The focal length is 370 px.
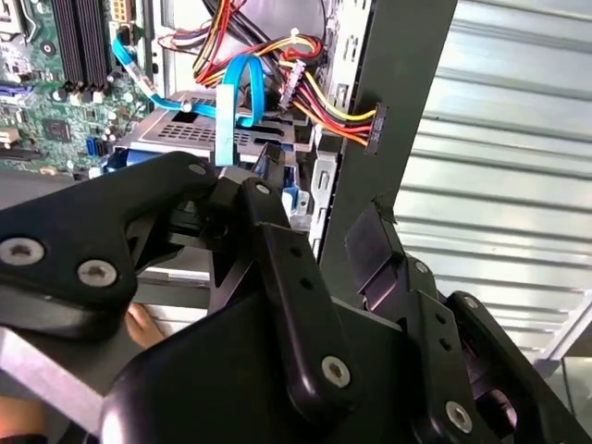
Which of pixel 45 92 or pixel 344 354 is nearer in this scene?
pixel 344 354

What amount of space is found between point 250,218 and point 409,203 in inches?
13.97

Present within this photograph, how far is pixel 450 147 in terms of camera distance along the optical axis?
38.8 centimetres

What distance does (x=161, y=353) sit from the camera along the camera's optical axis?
2.34 inches

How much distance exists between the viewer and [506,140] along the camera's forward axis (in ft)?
1.263

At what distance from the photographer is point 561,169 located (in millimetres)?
405

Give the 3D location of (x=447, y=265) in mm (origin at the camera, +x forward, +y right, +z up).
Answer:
(473, 198, -60)

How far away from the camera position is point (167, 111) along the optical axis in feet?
0.931

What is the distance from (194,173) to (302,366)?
65mm

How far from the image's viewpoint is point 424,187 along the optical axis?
41.3 centimetres

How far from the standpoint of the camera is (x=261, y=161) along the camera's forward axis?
0.144 meters

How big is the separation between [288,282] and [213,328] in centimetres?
1.8

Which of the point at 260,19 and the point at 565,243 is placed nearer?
the point at 260,19

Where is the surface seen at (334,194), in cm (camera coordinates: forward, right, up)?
(21.6, 2.3, 1.5)

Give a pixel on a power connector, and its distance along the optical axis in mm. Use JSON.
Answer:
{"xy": [375, 129], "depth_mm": 173}

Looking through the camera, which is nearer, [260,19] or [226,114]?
[226,114]

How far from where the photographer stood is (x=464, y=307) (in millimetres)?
114

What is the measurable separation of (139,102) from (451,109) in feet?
0.996
